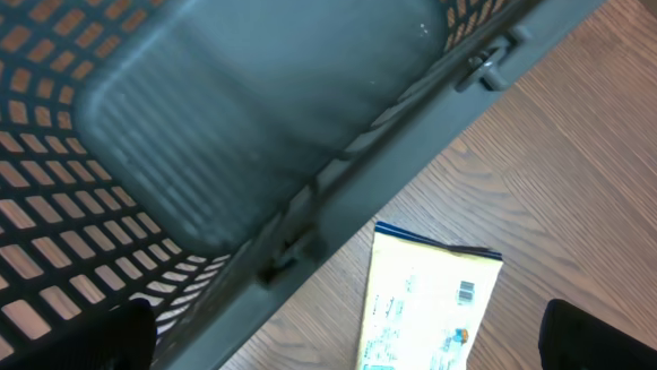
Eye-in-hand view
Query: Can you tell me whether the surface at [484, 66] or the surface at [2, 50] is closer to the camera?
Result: the surface at [484, 66]
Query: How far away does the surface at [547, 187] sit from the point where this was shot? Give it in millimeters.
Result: approx. 403 millimeters
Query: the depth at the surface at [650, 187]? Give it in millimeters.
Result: approx. 400 millimeters
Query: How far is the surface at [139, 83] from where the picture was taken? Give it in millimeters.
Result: approx. 393 millimeters
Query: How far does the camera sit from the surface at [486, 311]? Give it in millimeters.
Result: approx. 406 millimeters
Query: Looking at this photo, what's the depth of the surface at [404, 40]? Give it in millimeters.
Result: approx. 387 millimeters
